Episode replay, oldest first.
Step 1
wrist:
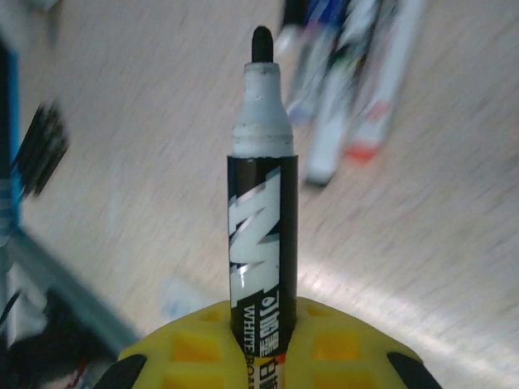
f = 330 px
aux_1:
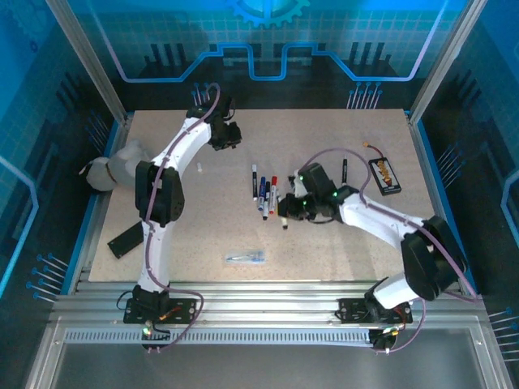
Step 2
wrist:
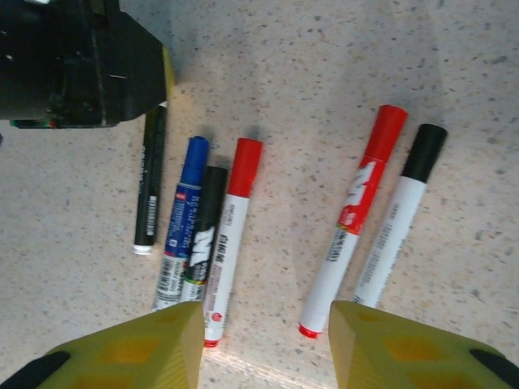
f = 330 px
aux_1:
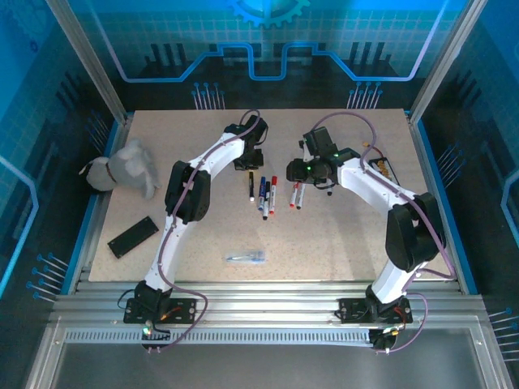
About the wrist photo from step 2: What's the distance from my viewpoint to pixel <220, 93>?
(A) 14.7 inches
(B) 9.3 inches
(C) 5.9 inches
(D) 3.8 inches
(B)
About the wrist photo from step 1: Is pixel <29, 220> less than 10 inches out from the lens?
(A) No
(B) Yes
(A)
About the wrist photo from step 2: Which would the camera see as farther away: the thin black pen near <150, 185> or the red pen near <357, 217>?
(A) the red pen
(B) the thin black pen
(B)
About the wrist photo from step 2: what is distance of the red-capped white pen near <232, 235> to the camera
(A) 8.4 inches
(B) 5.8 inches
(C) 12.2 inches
(A)
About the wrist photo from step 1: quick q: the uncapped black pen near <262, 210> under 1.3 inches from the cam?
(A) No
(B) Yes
(A)
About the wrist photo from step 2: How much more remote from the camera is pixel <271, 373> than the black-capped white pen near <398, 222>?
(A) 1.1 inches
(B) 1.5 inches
(B)
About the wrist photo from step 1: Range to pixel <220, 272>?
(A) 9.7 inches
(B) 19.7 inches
(A)
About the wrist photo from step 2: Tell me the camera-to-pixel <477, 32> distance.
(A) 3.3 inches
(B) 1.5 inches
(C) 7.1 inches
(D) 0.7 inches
(C)
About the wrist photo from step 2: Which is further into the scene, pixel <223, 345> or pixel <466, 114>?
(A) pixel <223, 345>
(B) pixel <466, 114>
(A)
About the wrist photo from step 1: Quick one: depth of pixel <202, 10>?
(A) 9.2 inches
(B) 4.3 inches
(A)
